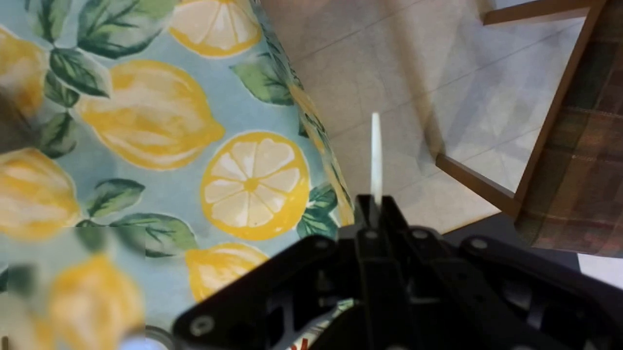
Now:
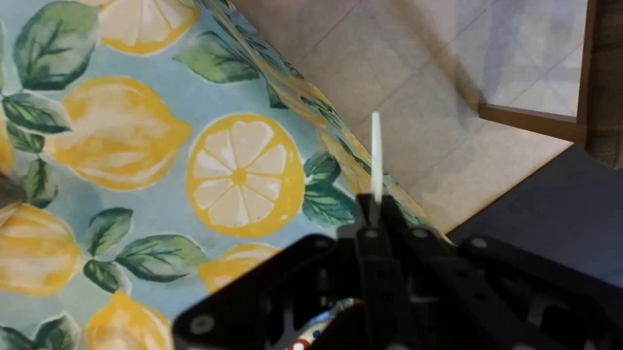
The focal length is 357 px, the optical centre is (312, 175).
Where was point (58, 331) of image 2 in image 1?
[25, 275]
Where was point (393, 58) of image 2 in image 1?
[379, 88]
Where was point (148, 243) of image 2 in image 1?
[147, 218]
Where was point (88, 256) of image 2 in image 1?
[85, 216]
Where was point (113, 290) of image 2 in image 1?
[95, 251]
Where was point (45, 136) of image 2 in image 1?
[81, 95]
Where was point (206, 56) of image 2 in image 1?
[259, 75]
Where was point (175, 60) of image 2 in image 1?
[231, 69]
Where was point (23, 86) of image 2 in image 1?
[77, 44]
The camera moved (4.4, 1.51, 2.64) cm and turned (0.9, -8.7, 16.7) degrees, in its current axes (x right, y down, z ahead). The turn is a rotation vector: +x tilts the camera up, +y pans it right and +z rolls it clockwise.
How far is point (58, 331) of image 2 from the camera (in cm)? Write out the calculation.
In image 1: (25, 275)
Lens distortion: small
With the camera's turn undone = (25, 275) rotated by (-0.9, 8.7, -16.7) degrees = (139, 336)
Disparity in x = 139 - 58 = 81 px
Pixels from centre = 139 - 312 = -173 px
Depth = (focal length * move right - pixels from centre * move ahead) / disparity = (357 * 4.4 - (-173) * 2.64) / 81 = (1570.8 - (-456.72)) / 81 = 2027.52 / 81 = 25.0 cm
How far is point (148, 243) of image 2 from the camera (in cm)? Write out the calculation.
In image 1: (147, 218)
Lens distortion: small
With the camera's turn undone = (147, 218) rotated by (-0.9, 8.7, -16.7) degrees = (227, 257)
Disparity in x = 227 - 148 = 79 px
Pixels from centre = 227 - 312 = -85 px
Depth = (focal length * move right - pixels from centre * move ahead) / disparity = (357 * 4.4 - (-85) * 2.64) / 79 = (1570.8 - (-224.4)) / 79 = 1795.2 / 79 = 22.7 cm
